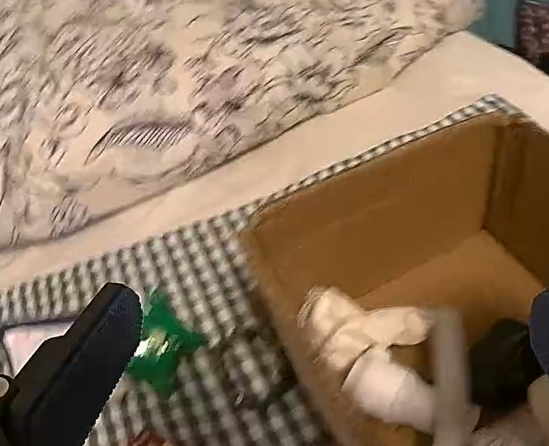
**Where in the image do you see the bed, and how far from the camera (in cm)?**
506,82, 61 centimetres

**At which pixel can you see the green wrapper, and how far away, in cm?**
161,342, 39 centimetres

